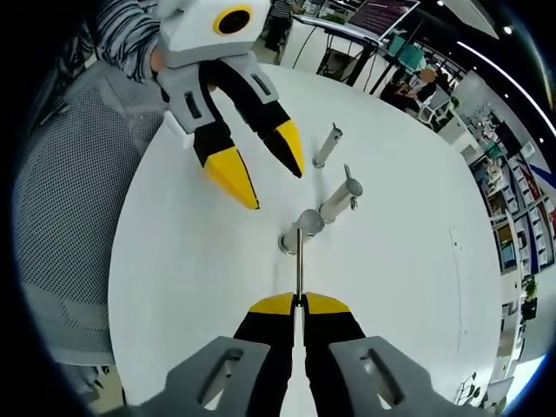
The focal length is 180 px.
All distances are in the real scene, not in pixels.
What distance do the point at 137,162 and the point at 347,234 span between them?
12.32 inches

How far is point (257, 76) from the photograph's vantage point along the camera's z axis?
0.12 meters

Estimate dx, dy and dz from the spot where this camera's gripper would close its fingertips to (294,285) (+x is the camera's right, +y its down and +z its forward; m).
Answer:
(0.002, 0.009, 0.045)

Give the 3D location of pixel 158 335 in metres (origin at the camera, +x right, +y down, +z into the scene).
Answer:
(-0.124, 0.117, 0.111)

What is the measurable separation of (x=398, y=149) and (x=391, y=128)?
87 mm

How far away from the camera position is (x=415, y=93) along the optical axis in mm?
1430

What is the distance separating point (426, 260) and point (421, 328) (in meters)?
0.11

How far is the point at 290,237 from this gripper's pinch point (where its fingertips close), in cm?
5.8

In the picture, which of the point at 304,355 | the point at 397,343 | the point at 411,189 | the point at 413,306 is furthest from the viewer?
the point at 411,189

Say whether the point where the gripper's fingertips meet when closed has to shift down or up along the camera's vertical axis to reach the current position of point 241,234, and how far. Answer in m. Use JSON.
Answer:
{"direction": "up", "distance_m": 0.040}

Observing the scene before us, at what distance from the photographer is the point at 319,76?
0.40 meters

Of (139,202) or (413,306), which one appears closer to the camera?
(139,202)

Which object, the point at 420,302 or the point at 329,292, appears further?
the point at 420,302

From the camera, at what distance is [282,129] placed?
134 mm

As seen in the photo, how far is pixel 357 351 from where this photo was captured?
0.05 meters

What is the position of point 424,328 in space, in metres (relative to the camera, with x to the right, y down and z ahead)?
(0.206, 0.177, 0.179)

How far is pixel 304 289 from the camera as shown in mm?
171

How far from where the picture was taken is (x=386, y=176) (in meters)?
0.28

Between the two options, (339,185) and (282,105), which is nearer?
(339,185)

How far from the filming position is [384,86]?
147.5cm

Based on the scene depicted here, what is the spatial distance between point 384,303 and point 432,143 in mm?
582

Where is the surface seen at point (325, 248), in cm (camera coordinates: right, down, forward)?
(4.0, 3.9, 19.6)

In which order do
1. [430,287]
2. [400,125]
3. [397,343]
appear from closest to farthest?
[397,343], [430,287], [400,125]

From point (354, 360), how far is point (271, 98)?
17.1 cm

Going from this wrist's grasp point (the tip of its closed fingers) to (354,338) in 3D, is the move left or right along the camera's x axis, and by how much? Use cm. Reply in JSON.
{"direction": "right", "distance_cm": 2.2}

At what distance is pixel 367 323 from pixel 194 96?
26.8 centimetres

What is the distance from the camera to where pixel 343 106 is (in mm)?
351
